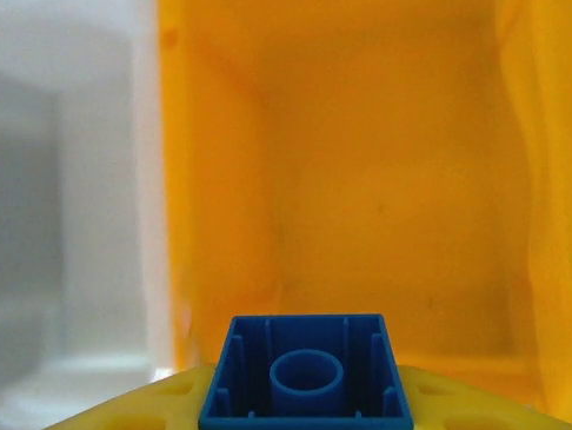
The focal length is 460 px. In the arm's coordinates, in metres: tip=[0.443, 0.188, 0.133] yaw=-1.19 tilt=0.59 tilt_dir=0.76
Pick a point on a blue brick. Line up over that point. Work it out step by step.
Blue brick: pixel (305, 402)
Going straight down, the gripper lands at: (368, 318)
Offset right in the image ~ 0.004 m
Offset up in the image ~ 0.004 m
Image right, in the arm's axes = (cos(yaw), sin(yaw)) = (cos(-1.19), sin(-1.19)) = (0.372, -0.928)
Image up, in the arm's axes = (-sin(yaw), cos(yaw)) = (0.928, 0.372)
Move = offset right * image right + offset up * image up = 0.004 * (0.372, -0.928) + 0.004 * (0.928, 0.372) = (0.005, -0.002) m
Goal = tip + move = (0.443, 0.188) + (0.005, -0.002) = (0.448, 0.186) m
Length of the move = sqrt(0.005**2 + (-0.002)**2) = 0.005 m
Lined up before the move (within 0.02 m)? 0.005 < 0.02, so yes
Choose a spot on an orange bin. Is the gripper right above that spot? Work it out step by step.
Orange bin: pixel (558, 169)
Going straight down, the gripper lands at: (368, 318)
Offset right in the image ~ 0.058 m
Offset up in the image ~ 0.049 m
Image right, in the arm's axes = (cos(yaw), sin(yaw)) = (cos(-1.19), sin(-1.19)) = (0.372, -0.928)
Image up, in the arm's axes = (-sin(yaw), cos(yaw)) = (0.928, 0.372)
Move = offset right * image right + offset up * image up = 0.058 * (0.372, -0.928) + 0.049 * (0.928, 0.372) = (0.067, -0.036) m
Goal = tip + move = (0.443, 0.188) + (0.067, -0.036) = (0.510, 0.152) m
Length of the move = sqrt(0.067**2 + (-0.036)**2) = 0.076 m
Lined up (within 0.02 m)? 0.076 >= 0.02, so no
